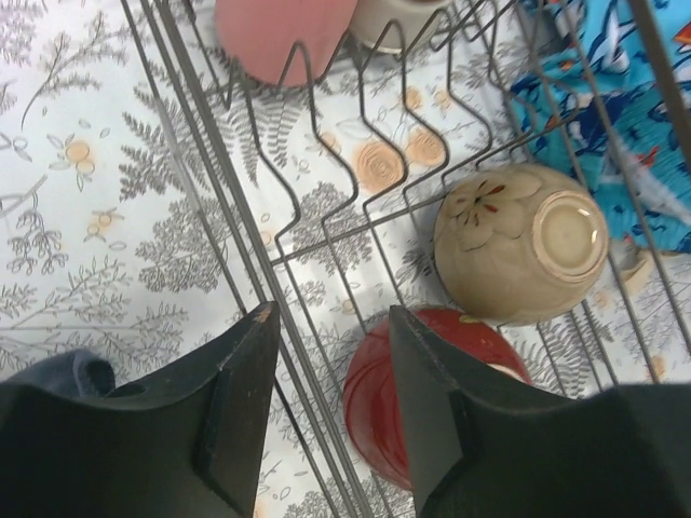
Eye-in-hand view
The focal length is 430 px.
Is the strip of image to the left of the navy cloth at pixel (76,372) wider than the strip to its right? no
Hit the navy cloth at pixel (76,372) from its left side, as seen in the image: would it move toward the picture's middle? yes
